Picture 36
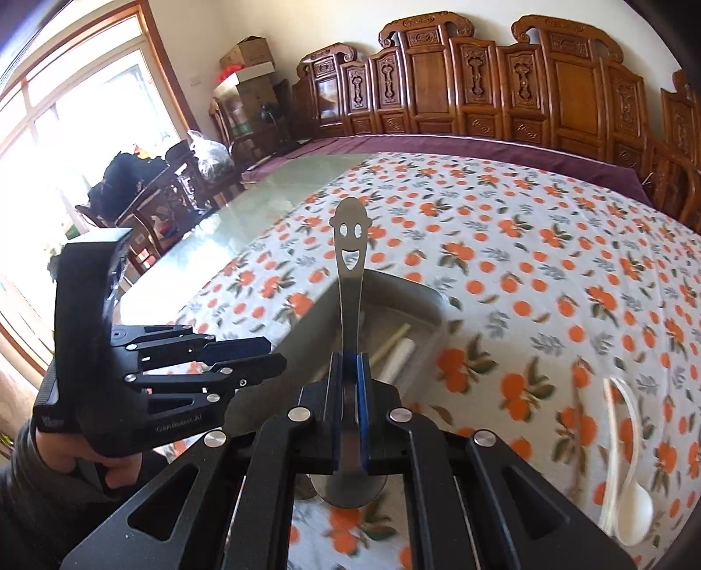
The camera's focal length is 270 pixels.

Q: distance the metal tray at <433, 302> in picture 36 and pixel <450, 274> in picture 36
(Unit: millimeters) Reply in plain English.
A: The distance separating the metal tray at <433, 302> in picture 36 and pixel <450, 274> in picture 36 is roughly 92 millimetres.
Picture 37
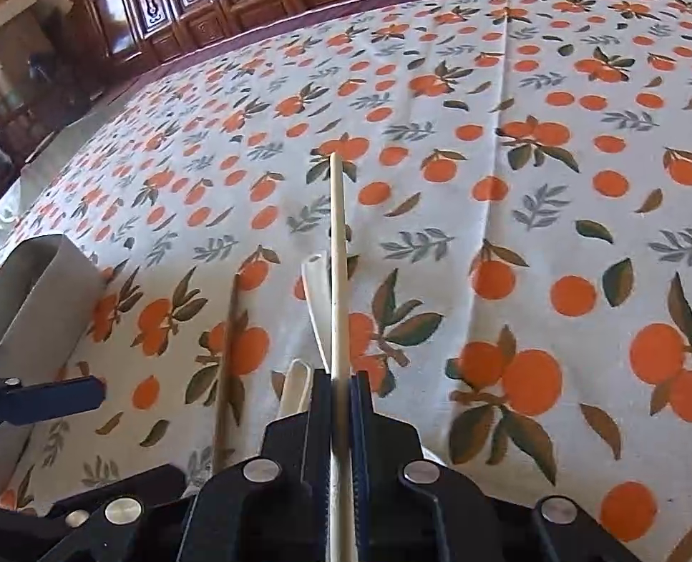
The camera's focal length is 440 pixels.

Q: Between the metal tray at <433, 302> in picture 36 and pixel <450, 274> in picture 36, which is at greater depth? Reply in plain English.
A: Of the metal tray at <433, 302> in picture 36 and pixel <450, 274> in picture 36, the one sitting further away is pixel <450, 274> in picture 36.
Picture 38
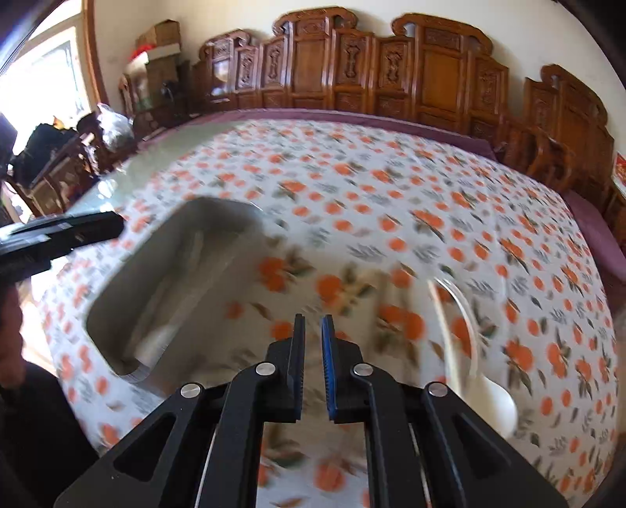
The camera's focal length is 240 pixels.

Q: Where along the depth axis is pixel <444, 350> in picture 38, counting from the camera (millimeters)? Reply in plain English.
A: Along the camera's viewing axis, pixel <444, 350> in picture 38 is 180 millimetres out.
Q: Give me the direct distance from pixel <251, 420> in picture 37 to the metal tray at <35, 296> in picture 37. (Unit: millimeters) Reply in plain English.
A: As the crow flies, pixel <251, 420> in picture 37 to the metal tray at <35, 296> in picture 37 is 189 millimetres.
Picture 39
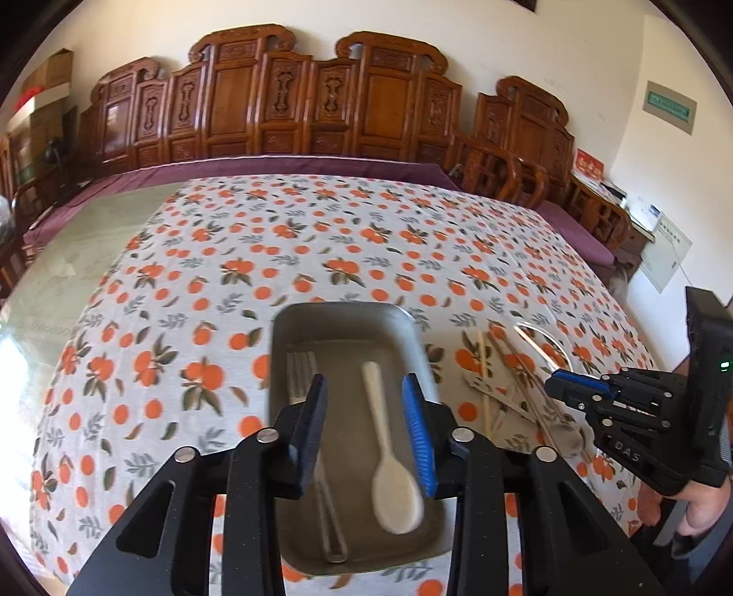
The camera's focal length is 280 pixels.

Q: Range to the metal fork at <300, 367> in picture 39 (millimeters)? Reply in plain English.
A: The range from the camera to the metal fork at <300, 367> in picture 39 is 246 millimetres.
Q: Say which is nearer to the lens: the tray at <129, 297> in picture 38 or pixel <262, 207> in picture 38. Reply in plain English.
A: Between the tray at <129, 297> in picture 38 and pixel <262, 207> in picture 38, the lens is nearest to the tray at <129, 297> in picture 38.
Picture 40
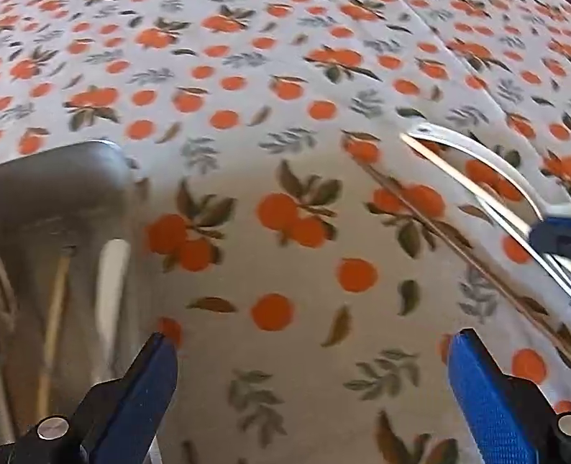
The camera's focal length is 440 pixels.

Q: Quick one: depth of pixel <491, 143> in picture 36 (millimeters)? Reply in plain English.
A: The distance from the camera to pixel <491, 143> in picture 36 is 874 millimetres.
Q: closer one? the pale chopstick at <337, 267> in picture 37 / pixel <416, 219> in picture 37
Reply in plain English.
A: Of the pale chopstick at <337, 267> in picture 37 and pixel <416, 219> in picture 37, the camera is closer to the pale chopstick at <337, 267> in picture 37.
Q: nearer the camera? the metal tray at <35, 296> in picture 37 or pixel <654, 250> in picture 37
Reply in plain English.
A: The metal tray at <35, 296> in picture 37 and pixel <654, 250> in picture 37 differ in depth, and the closer of them is pixel <654, 250> in picture 37.
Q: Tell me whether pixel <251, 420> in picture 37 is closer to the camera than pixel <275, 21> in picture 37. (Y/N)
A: Y
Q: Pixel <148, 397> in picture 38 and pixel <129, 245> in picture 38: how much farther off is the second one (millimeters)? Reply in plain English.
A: From the camera, pixel <129, 245> in picture 38 is more distant than pixel <148, 397> in picture 38 by 143 millimetres.
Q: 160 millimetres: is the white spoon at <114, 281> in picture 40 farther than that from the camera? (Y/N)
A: Y
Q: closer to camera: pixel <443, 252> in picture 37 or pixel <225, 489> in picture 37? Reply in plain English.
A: Between pixel <443, 252> in picture 37 and pixel <225, 489> in picture 37, the lens is nearest to pixel <225, 489> in picture 37.
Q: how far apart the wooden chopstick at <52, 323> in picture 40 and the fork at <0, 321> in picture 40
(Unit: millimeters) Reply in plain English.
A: A string stretched from the wooden chopstick at <52, 323> in picture 40 to the fork at <0, 321> in picture 40 would measure 37 millimetres.
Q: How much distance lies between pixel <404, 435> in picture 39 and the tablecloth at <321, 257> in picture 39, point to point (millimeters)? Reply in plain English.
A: The vector from pixel <404, 435> in picture 39 to the tablecloth at <321, 257> in picture 39 has a length of 257 millimetres.
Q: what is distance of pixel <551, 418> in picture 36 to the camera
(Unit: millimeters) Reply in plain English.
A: From the lens, pixel <551, 418> in picture 36 is about 164 millimetres away.
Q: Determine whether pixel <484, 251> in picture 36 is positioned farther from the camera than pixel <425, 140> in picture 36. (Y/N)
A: N
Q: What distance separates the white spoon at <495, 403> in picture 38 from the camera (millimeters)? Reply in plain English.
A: As far as I can tell, the white spoon at <495, 403> in picture 38 is 134 millimetres from the camera.
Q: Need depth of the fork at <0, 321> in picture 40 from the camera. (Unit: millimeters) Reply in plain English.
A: From the lens, the fork at <0, 321> in picture 40 is about 210 millimetres away.
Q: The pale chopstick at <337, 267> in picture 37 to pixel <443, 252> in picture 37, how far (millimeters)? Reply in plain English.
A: A straight line from the pale chopstick at <337, 267> in picture 37 to pixel <443, 252> in picture 37 would be 78 millimetres long.
